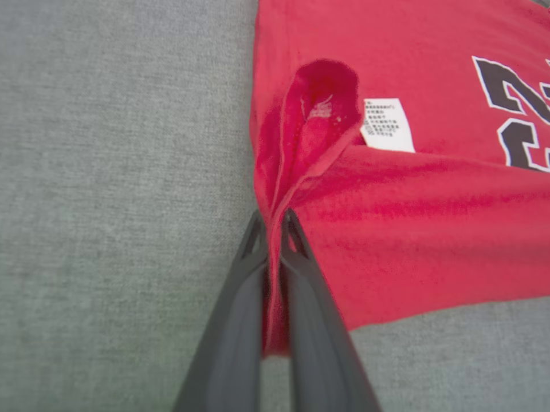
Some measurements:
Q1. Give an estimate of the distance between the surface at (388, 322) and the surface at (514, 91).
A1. Roughly 16.8 centimeters.

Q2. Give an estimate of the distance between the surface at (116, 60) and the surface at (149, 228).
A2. Roughly 8.0 centimeters.

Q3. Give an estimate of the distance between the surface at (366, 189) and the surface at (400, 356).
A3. Roughly 6.6 centimeters.

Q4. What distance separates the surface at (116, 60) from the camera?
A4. Roughly 12.3 centimeters.

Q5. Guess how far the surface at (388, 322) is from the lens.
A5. Roughly 11.0 centimeters.

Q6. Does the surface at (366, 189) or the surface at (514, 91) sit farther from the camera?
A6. The surface at (514, 91).

